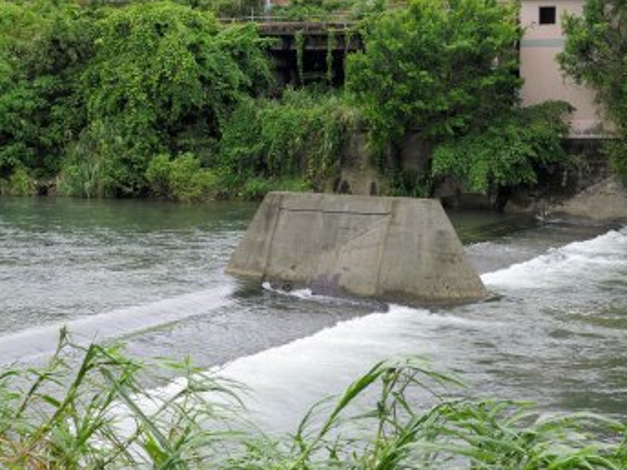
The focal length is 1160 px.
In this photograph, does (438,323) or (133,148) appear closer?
(438,323)

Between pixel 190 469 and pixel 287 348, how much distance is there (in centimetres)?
833

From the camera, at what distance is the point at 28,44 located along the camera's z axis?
39.6 m

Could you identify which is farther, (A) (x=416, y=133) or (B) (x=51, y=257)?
(A) (x=416, y=133)

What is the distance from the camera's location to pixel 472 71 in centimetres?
3157

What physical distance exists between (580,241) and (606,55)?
22.6 feet

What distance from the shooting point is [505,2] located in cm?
3458

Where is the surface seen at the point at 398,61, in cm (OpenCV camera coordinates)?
(228, -468, 3105)

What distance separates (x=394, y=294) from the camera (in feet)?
54.9

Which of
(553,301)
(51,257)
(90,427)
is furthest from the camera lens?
(51,257)

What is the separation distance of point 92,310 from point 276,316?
2.46 m

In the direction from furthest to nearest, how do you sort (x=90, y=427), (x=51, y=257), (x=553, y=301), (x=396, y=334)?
(x=51, y=257), (x=553, y=301), (x=396, y=334), (x=90, y=427)

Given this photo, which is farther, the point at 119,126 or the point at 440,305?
the point at 119,126

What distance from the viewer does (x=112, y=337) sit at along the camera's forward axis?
1365 cm

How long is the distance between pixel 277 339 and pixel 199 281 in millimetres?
4588

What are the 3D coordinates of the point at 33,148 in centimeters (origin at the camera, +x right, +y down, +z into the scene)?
(-905, -281, 3829)

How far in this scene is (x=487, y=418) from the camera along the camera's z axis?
485 cm

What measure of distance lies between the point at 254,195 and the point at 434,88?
271 inches

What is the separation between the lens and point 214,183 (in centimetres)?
3536

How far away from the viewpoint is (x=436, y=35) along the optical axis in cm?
3112

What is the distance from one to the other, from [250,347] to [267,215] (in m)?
5.06

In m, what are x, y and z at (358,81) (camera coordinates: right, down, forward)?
(1.23, -4.23, 31.80)

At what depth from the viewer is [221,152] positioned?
3642cm
